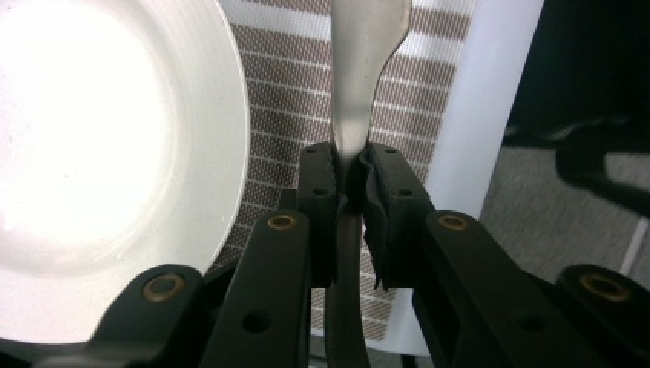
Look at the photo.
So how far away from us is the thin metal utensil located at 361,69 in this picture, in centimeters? 9.3cm.
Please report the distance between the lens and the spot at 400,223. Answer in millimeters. 79mm.
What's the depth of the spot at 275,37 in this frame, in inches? 6.4in.
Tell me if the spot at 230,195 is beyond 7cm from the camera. Yes.
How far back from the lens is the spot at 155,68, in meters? 0.161m.
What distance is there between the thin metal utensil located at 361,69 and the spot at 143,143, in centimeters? 13.0cm.
